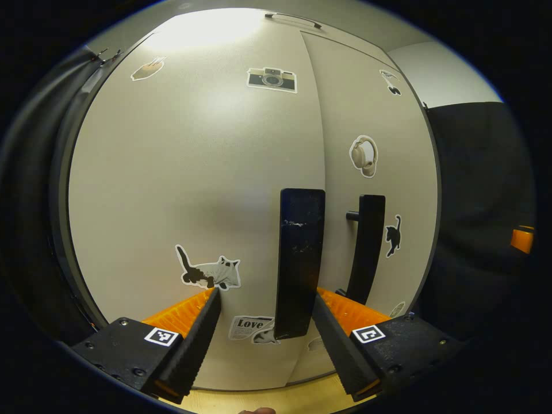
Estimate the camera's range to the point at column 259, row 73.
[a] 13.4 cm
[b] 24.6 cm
a
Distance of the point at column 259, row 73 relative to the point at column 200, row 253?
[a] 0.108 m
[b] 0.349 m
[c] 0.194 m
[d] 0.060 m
c
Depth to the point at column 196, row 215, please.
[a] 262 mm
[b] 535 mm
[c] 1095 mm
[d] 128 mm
d
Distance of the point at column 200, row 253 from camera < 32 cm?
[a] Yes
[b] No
a
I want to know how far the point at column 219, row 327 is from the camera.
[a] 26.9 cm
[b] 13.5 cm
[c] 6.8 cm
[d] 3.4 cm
b
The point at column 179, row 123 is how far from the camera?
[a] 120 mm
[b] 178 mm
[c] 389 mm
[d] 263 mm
a
